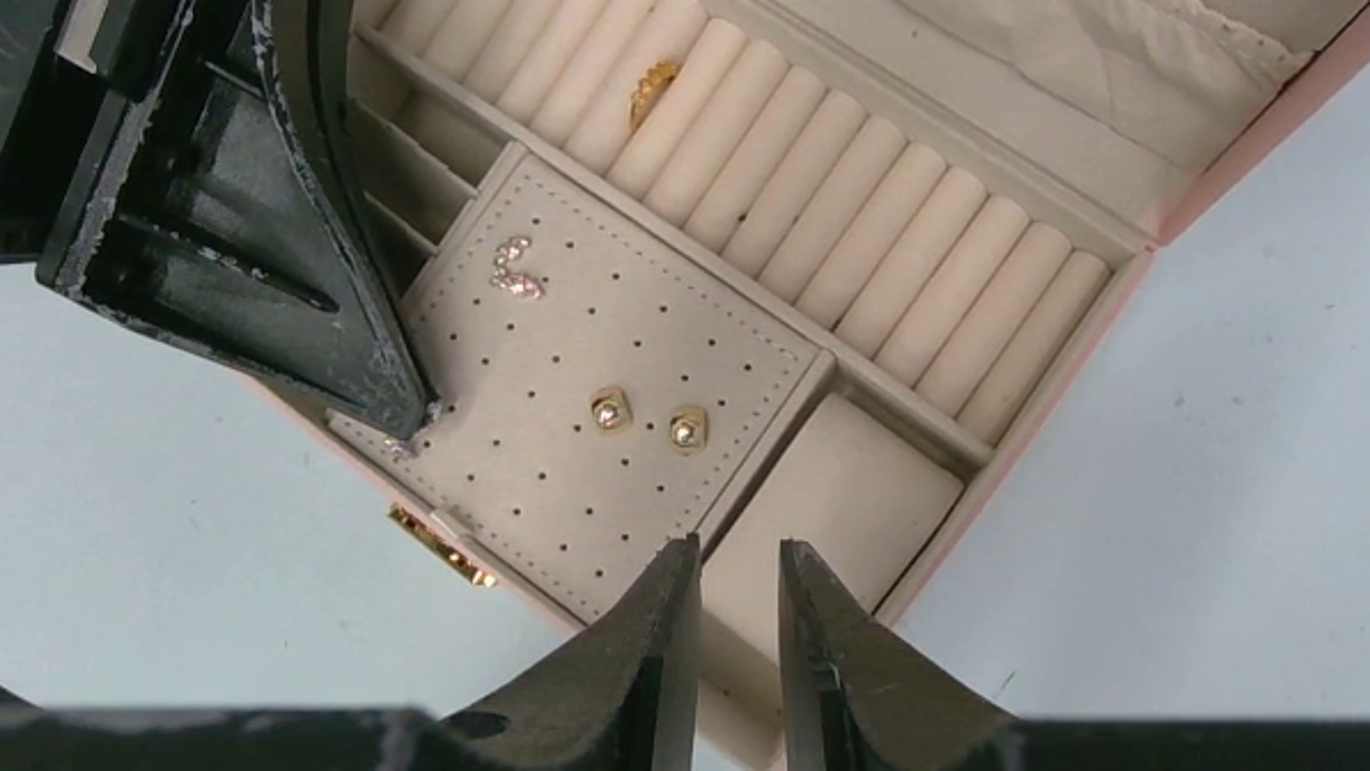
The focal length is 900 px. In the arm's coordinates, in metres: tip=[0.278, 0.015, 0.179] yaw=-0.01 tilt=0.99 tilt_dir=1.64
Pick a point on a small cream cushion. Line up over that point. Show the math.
Small cream cushion: at (831, 526)
Where the gripper would land: (796, 552)
Offset right in the picture ≈ 0.014 m
Offset up in the picture ≈ 0.007 m
Picture right, in the arm's axes = (cos(yaw), sin(yaw)) = (cos(-0.01), sin(-0.01)) = (1.000, -0.010)
Picture up, in the arm's axes = (-sin(yaw), cos(yaw)) = (0.010, 1.000)
Move = offset right * picture right + offset up * picture up = 0.014 * (1.000, -0.010) + 0.007 * (0.010, 1.000) = (0.014, 0.007) m
New position = tip + move = (0.278, 0.015) + (0.014, 0.007) = (0.292, 0.022) m
Distance to move = sqrt(0.014^2 + 0.007^2) = 0.016 m
Already lined up (within 0.02 m)? 0.016 < 0.02, so yes
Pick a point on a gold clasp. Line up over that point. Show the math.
Gold clasp: at (441, 549)
Where the gripper would land: (796, 552)
Offset right in the picture ≈ -0.094 m
Offset up in the picture ≈ 0.001 m
Picture right, in the arm's axes = (cos(yaw), sin(yaw)) = (cos(-0.01), sin(-0.01)) = (1.000, -0.010)
Picture up, in the arm's axes = (-sin(yaw), cos(yaw)) = (0.010, 1.000)
Move = offset right * picture right + offset up * picture up = -0.094 * (1.000, -0.010) + 0.001 * (0.010, 1.000) = (-0.094, 0.002) m
New position = tip + move = (0.278, 0.015) + (-0.094, 0.002) = (0.184, 0.017) m
Distance to move = sqrt((-0.094)^2 + 0.002^2) = 0.094 m
Already lined up (within 0.02 m)? 0.094 >= 0.02, so no
